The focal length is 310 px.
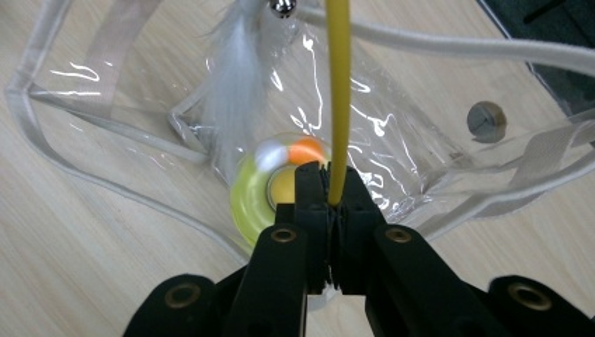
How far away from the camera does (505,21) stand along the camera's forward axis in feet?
3.59

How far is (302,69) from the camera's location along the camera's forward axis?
323 mm

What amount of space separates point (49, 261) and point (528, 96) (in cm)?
54.1

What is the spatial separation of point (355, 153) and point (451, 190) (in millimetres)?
115

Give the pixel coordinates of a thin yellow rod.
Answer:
(338, 98)

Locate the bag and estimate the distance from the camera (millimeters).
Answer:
[400,127], 334 millimeters

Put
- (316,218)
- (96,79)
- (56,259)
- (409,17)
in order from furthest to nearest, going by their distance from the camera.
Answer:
(409,17)
(56,259)
(96,79)
(316,218)

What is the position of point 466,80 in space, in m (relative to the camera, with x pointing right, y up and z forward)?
(0.194, 0.100, 0.347)

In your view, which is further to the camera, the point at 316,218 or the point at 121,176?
the point at 121,176

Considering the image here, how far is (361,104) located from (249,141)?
0.13 metres

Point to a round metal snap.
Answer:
(486,120)

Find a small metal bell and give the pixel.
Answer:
(284,7)

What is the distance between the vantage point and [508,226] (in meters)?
0.34

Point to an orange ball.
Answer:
[306,149]

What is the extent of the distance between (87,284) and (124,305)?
4.0 centimetres

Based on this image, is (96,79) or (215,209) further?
(215,209)

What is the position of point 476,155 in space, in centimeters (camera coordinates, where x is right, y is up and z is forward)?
(20.2, 1.5, 34.2)

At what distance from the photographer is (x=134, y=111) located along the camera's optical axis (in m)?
0.30

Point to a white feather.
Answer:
(235, 77)

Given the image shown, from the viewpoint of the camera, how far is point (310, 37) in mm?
325

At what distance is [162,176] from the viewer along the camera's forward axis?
30.3 cm

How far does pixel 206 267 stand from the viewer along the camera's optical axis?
30.3cm

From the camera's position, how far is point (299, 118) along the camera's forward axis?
32.1cm
